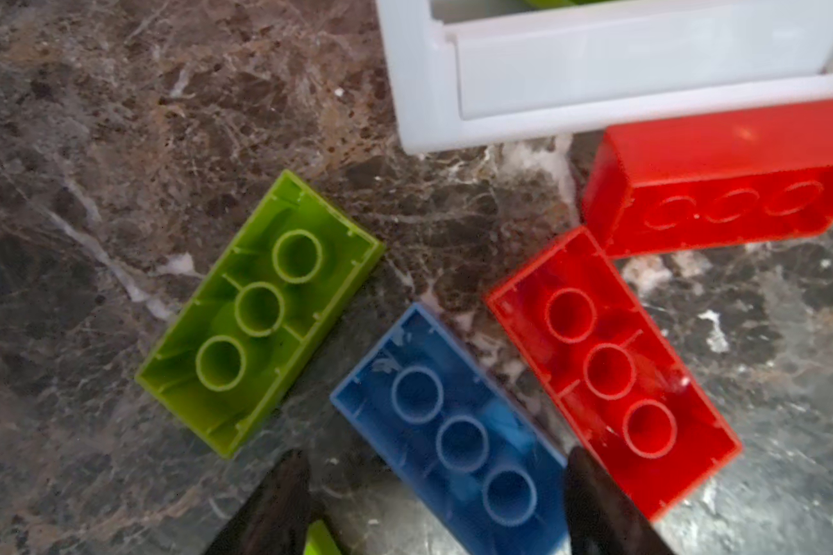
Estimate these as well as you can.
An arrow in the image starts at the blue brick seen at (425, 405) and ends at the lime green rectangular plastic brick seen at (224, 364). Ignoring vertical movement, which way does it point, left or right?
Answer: left
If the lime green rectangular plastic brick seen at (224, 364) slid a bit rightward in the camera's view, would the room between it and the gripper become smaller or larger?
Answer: smaller
